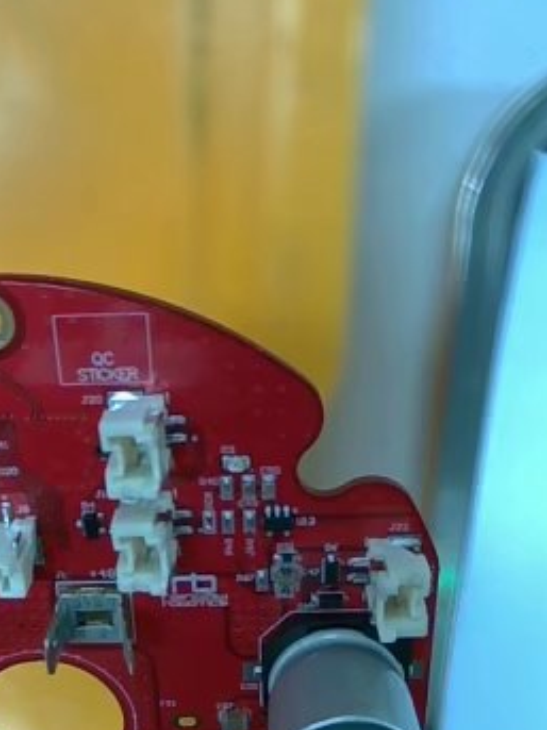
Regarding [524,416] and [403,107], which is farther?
[524,416]

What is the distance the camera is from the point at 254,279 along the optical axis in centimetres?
22.4

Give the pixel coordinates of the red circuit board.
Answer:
(37, 528)

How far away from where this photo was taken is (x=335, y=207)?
0.737ft

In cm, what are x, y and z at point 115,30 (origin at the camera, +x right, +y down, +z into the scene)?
(-3.7, -7.8, 20.5)

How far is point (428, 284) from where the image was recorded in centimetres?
23.6

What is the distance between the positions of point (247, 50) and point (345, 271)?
0.06 m

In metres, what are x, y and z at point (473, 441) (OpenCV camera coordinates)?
(0.055, 0.022, 0.235)

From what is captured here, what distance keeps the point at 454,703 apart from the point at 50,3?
23.5 centimetres

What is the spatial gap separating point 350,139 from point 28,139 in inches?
3.15

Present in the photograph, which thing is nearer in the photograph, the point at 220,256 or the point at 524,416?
the point at 220,256

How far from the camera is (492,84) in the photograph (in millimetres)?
228

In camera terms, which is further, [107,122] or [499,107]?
[499,107]

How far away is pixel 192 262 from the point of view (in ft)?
0.72

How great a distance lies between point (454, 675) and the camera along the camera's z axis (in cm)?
26.6

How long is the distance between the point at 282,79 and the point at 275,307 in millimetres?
56

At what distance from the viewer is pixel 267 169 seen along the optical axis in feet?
0.72

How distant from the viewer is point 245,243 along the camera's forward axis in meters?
0.22
